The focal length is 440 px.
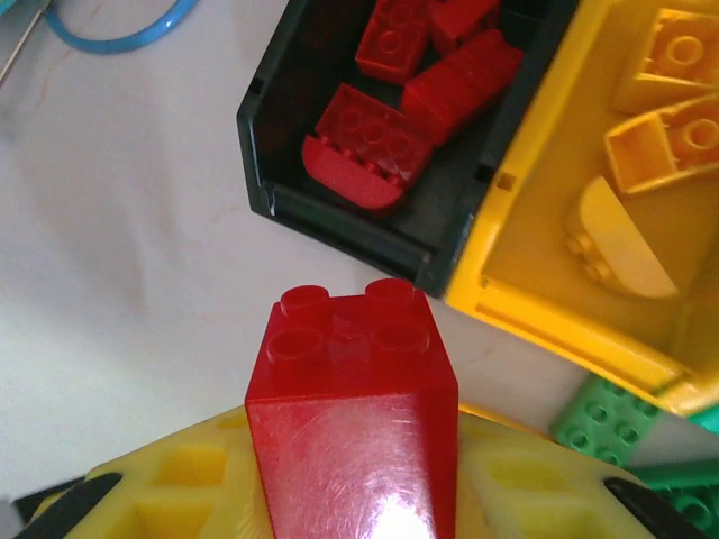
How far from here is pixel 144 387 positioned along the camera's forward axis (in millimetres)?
300

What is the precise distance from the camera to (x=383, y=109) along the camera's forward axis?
0.242 metres

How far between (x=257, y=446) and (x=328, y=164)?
0.192 m

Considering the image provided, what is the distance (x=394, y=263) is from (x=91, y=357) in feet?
0.767

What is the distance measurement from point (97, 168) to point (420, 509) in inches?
13.28

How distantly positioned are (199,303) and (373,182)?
0.478 ft

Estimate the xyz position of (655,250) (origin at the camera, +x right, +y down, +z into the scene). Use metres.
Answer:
(0.155, -0.010, 0.227)

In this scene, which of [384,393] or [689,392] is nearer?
[384,393]

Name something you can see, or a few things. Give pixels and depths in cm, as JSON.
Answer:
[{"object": "yellow container", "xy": [539, 319], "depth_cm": 20.5}, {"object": "red lego", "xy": [354, 393], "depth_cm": 6.4}]

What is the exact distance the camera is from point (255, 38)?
0.962 ft

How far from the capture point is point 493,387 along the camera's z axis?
0.813ft

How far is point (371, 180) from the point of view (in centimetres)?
23.4

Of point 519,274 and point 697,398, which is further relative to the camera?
point 519,274

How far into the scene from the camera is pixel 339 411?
0.065 meters

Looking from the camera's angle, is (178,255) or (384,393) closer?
(384,393)

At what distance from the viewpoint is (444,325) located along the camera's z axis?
256mm

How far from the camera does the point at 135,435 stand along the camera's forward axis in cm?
30.0

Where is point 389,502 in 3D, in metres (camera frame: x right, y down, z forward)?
(0.005, 0.037, 0.070)
